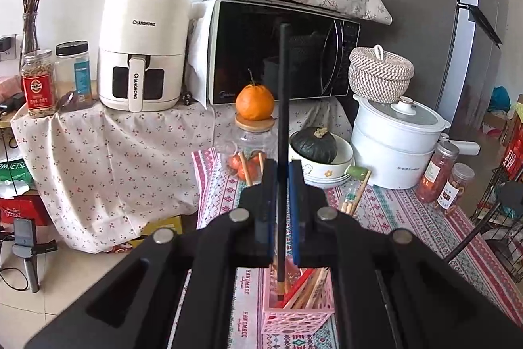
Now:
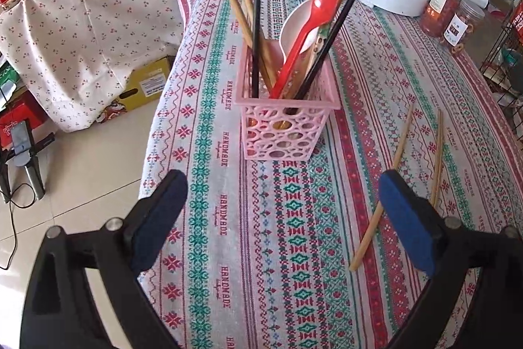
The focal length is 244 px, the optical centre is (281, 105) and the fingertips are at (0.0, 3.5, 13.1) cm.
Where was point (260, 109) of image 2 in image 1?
[280, 313]
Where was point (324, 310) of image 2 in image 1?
out of view
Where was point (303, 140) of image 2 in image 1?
[310, 325]
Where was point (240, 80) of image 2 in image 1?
[265, 291]
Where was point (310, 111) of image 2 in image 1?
[317, 313]
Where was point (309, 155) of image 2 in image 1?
[314, 331]
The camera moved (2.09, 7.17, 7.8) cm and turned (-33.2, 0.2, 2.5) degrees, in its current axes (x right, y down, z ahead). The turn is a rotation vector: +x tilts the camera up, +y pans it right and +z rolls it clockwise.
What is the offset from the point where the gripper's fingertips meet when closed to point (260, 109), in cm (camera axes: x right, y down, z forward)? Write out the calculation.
In image 1: (280, 313)
Lens distortion: too large to triangulate
Estimated depth ~ 18.0 cm
Right of the camera = (x - centre x) * depth / focal length = (260 - 281) * 18.0 / 244 = -1.5 cm
Down from the camera = (y - centre y) * depth / focal length = (109 - 105) * 18.0 / 244 = 0.3 cm
Offset = (right, down, depth) - fingertips = (-1.5, 0.3, 18.0) - (0.0, 3.5, 13.1) = (-1.5, -3.2, 4.9) cm
Between the fingers? no
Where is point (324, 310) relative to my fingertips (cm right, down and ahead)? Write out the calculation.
In image 1: out of view, so can't triangulate
Estimated depth ~ 15.7 cm
Right of the camera ~ 3.8 cm
Down from the camera ~ 18.2 cm
Offset = (right, down, depth) - fingertips = (3.8, 18.2, 15.7) - (0.0, 3.5, 13.1) = (3.8, 14.7, 2.6) cm
Between the fingers? no
